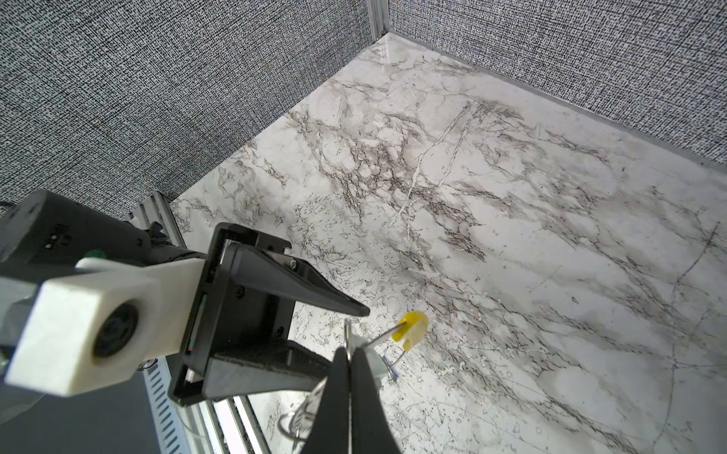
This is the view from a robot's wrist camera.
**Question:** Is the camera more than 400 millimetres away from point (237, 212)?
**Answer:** yes

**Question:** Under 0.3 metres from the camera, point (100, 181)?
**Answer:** no

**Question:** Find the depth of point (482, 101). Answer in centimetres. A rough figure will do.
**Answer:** It's roughly 52 centimetres from the lens.

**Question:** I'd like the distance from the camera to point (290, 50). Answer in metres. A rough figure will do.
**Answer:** Maybe 0.64 metres.

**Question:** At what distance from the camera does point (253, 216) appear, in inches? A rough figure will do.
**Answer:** I'd say 20 inches.

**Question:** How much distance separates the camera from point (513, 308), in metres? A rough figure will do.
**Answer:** Around 0.34 metres.

